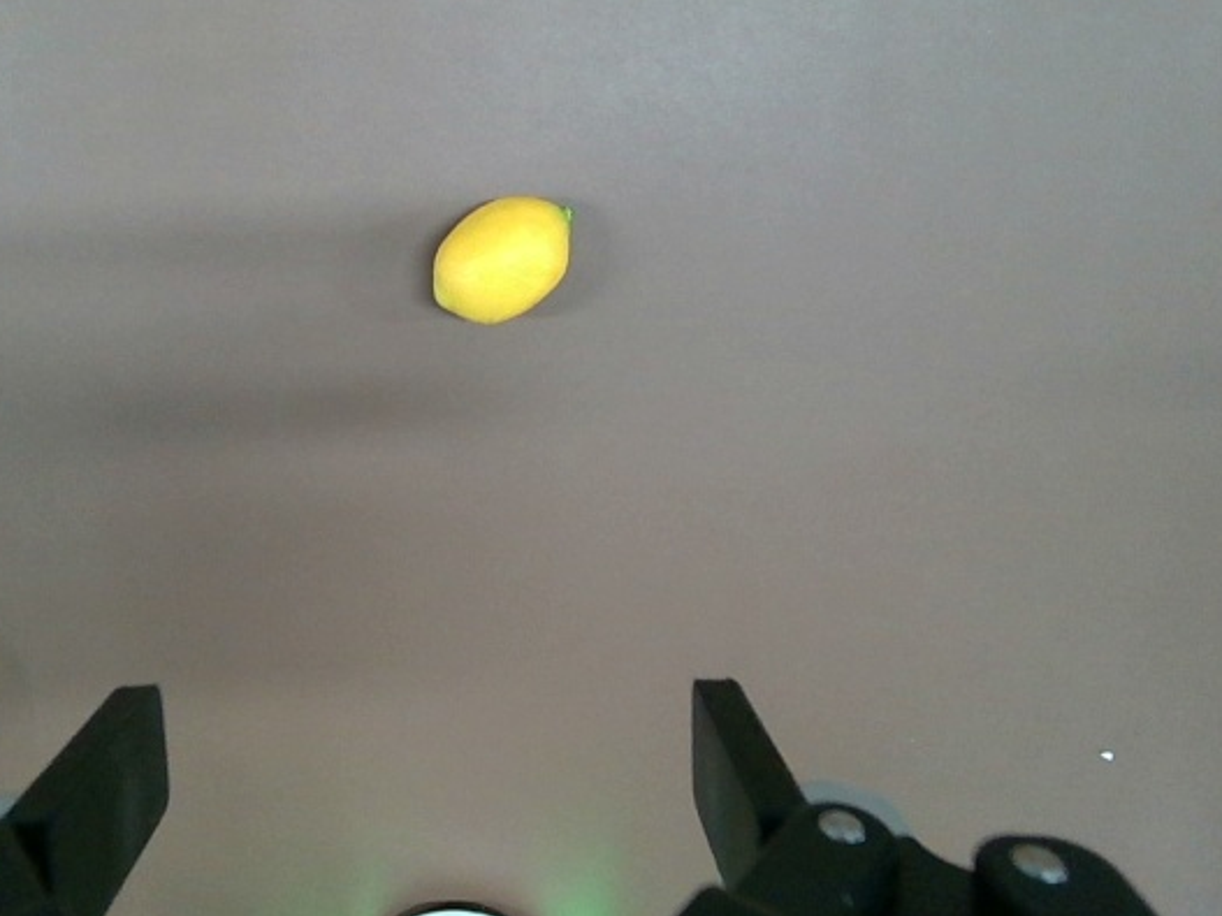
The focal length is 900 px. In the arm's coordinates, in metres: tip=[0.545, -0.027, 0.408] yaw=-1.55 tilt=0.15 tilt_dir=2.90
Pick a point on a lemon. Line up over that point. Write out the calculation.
Lemon: pixel (499, 260)
Where the gripper would land: (489, 310)
Error right in the image ≈ 0.006 m
Error up in the image ≈ 0.029 m
Image right, in the arm's axes = (cos(yaw), sin(yaw)) = (cos(-1.55), sin(-1.55)) = (0.021, -1.000)
Image up, in the arm's axes = (-sin(yaw), cos(yaw)) = (1.000, 0.021)
Move = error right × image right + error up × image up = 0.006 × (0.021, -1.000) + 0.029 × (1.000, 0.021) = (0.029, -0.005) m
New position = tip + move = (0.545, -0.027) + (0.029, -0.005) = (0.574, -0.032) m
Distance to move = √(0.029² + (-0.005)²) = 0.029 m
Lined up before the move (within 0.02 m)? 0.029 ≥ 0.02, so no
